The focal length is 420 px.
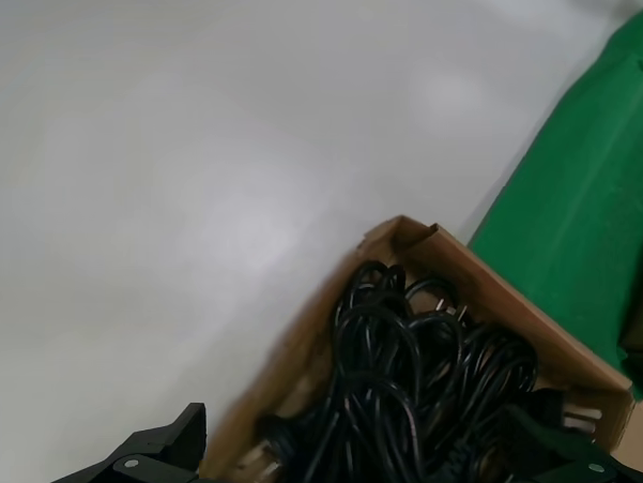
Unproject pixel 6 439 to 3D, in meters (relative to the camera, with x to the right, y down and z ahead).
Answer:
(-0.185, 0.116, 0.243)

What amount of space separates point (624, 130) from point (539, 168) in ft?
0.370

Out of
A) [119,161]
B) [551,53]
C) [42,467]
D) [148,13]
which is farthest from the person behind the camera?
[551,53]

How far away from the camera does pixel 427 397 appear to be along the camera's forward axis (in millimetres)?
273

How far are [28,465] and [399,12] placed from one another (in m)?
0.454

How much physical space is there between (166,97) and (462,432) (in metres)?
0.322

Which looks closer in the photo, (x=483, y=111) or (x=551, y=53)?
(x=483, y=111)

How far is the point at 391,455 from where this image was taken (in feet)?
0.744

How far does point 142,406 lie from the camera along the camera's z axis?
0.264 m

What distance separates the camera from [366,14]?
15.20 inches

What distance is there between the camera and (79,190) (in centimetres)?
28.8

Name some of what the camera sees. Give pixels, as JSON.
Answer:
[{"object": "cords", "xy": [404, 387]}]

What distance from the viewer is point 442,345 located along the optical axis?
11.01 inches

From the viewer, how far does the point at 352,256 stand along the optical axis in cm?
28.8

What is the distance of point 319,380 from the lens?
29.4cm

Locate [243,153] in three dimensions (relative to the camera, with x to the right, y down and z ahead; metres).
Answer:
(-0.060, -0.068, 0.324)

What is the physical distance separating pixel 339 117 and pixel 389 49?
0.091m

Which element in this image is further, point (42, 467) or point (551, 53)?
point (551, 53)
